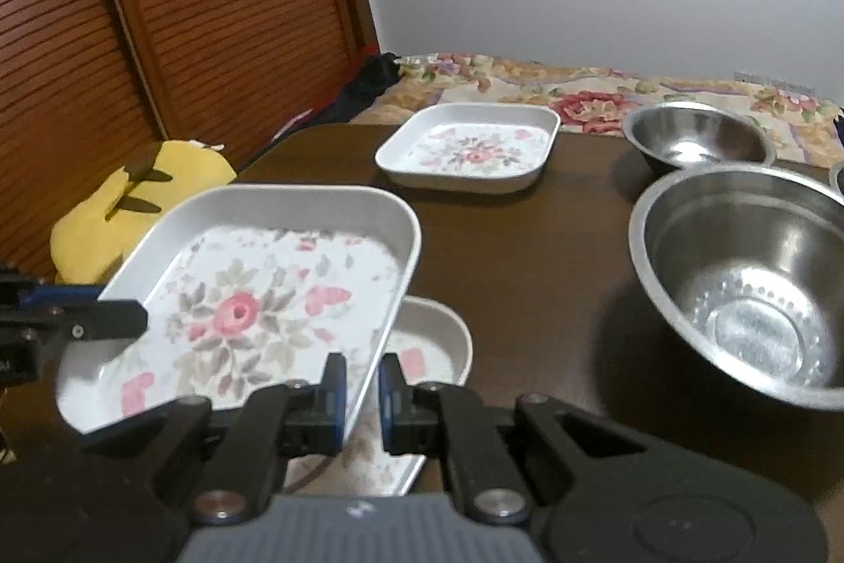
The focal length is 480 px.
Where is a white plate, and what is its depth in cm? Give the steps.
Location: (472, 147)
Edges: (382, 146), (550, 149)
Span in the image = sqrt((550 - 382)^2 + (149 - 146)^2) = 168 px
Physical span: about 15.2 cm
Distance from the camera = focal length * physical span / span in the image = 480 * 15.2 / 168 = 43.4 cm
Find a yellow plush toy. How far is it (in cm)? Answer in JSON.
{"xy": [89, 243], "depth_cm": 66.5}
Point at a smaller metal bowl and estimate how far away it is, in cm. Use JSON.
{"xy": [676, 136], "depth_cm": 33.7}
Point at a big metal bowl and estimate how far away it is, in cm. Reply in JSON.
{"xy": [758, 263], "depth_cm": 21.2}
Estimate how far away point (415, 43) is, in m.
2.279
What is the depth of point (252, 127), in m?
1.102
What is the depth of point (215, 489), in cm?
5.8
